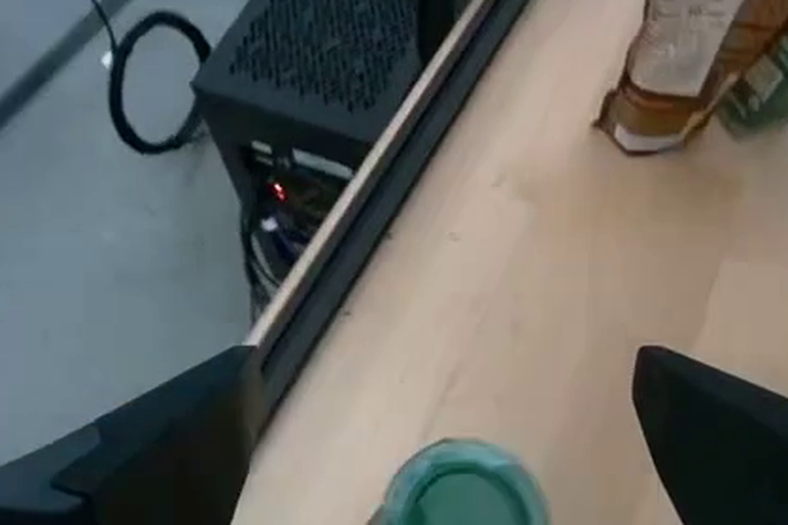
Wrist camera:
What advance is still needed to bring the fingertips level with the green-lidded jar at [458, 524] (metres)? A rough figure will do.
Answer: 0.03
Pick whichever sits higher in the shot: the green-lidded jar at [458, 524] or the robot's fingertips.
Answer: the robot's fingertips
